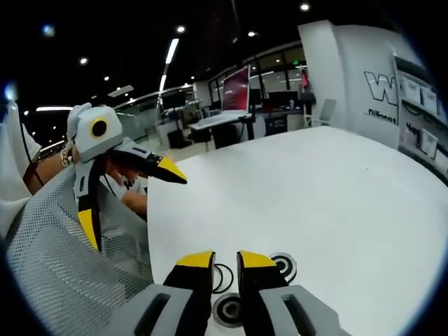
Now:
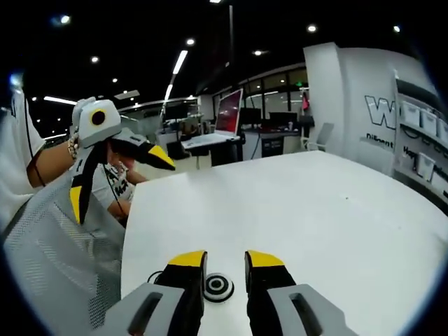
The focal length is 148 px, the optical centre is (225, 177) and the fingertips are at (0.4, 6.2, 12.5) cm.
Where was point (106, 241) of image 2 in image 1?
[126, 238]
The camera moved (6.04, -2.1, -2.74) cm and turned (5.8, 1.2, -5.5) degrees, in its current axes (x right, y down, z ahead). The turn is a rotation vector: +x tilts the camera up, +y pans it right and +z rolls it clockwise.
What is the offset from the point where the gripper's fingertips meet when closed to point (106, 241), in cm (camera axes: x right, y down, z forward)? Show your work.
In image 1: (126, 238)
Lens distortion: too large to triangulate
Estimated depth ≈ 20.4 cm
Right of the camera ≈ -23.8 cm
Down from the camera ≈ 12.9 cm
From the fingertips = (right, down, depth) − fingertips = (-23.8, 12.9, 20.4) − (0.4, 6.2, 12.5) = (-24.2, 6.7, 7.9) cm
Would the fingertips close on that exact spot? no
